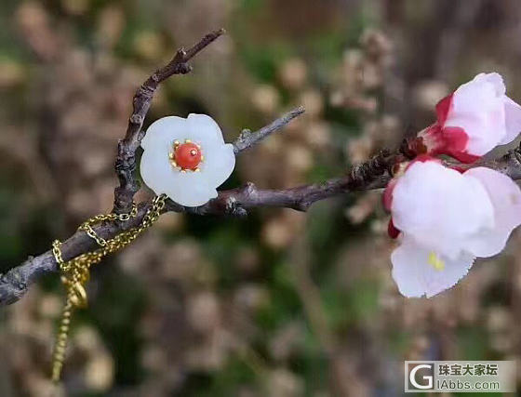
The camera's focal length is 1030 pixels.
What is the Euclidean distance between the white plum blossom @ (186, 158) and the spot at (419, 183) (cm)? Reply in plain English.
The distance is about 3.6 centimetres.

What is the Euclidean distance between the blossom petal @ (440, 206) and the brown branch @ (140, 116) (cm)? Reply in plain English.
The distance is about 4.6 centimetres.

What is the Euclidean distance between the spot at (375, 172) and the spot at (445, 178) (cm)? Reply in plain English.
The distance is about 1.3 centimetres.

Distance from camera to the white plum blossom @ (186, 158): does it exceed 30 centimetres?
No.

